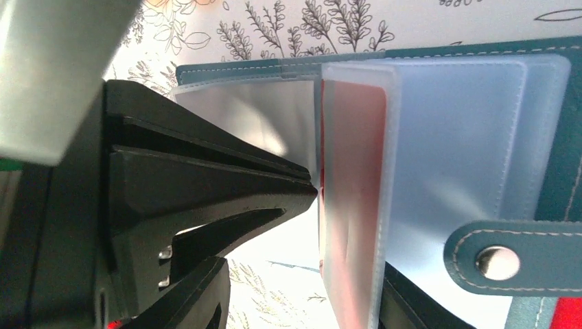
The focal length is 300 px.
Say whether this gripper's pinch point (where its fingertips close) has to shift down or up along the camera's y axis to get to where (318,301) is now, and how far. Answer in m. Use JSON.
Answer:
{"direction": "down", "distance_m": 0.039}

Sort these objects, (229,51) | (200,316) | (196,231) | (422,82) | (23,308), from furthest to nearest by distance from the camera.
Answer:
(229,51), (196,231), (422,82), (200,316), (23,308)

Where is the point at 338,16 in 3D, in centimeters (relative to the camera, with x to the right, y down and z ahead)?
(1.7, -5.6, 11.0)

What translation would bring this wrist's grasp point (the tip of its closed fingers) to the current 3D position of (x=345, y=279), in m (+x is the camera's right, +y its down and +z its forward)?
(0.016, 0.004, 0.005)

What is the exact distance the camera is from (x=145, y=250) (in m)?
0.074

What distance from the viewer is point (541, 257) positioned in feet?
0.243

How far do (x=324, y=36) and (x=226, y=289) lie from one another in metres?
0.098

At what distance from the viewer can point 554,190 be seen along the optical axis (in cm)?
8.4

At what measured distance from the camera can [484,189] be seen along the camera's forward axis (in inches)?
3.65

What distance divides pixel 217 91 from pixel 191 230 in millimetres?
63

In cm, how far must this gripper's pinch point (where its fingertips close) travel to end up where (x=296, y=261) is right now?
6.8

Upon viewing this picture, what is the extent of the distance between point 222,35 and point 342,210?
10.4 cm

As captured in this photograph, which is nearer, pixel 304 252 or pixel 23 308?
pixel 23 308

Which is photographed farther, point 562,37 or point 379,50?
point 379,50

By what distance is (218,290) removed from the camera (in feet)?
0.274

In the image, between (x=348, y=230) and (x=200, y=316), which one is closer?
(x=200, y=316)

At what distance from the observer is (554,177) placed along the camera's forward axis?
83mm

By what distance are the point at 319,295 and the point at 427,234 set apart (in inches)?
3.00

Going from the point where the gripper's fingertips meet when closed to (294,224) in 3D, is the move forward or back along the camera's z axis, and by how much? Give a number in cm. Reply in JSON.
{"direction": "forward", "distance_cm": 5.8}

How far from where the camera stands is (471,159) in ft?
0.300

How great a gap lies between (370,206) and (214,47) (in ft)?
0.386

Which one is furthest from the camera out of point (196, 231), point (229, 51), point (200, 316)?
point (229, 51)

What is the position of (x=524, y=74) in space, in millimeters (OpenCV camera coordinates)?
(63, -25, 79)

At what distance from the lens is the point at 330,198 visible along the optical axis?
11.7 centimetres

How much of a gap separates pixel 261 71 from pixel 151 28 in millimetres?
90

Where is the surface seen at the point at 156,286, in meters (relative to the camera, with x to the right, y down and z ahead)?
(-0.043, 0.038, 0.093)

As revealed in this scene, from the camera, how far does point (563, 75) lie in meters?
0.076
